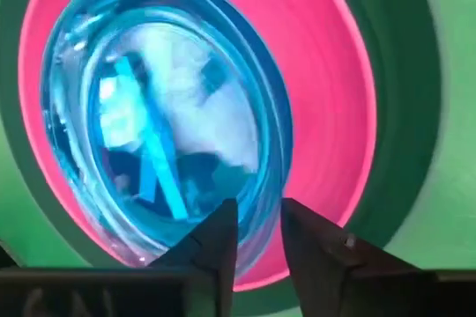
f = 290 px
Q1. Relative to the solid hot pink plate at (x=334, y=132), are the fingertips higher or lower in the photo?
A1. lower

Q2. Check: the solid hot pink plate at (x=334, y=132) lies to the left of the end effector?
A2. no

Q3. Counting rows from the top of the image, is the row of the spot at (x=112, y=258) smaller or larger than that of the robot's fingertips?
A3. larger

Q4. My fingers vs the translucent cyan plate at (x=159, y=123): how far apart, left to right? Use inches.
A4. 2.1 in left

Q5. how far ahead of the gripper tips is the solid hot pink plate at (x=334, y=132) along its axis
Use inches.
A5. 1.3 in

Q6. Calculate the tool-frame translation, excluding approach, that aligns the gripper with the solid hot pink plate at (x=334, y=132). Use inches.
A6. 1.4 in right and 0.8 in up

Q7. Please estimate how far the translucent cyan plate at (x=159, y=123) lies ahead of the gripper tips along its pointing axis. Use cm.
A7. 6.3 cm

